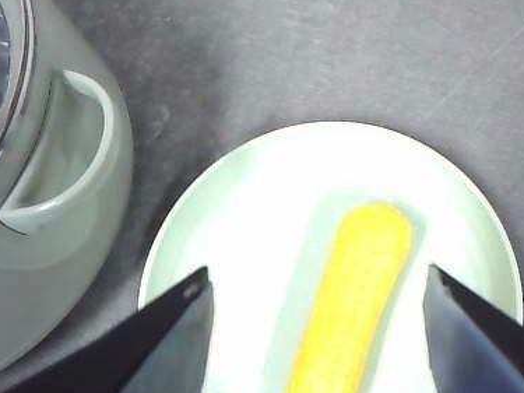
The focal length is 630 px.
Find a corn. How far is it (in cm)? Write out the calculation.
Position in the image: (372, 239)
Opposite edges: (308, 322), (370, 343)
Size in pixels = √((370 - 308)² + (343 - 322)²) = 65 px
True size ≈ 3.2 cm
Distance = focal length · true size / size in pixels = 630 · 3.2 / 65 = 31.0 cm
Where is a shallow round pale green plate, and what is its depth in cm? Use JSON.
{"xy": [257, 218], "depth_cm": 36.9}
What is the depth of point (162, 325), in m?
0.100
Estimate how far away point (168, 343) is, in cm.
9.8
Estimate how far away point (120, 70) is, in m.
0.431
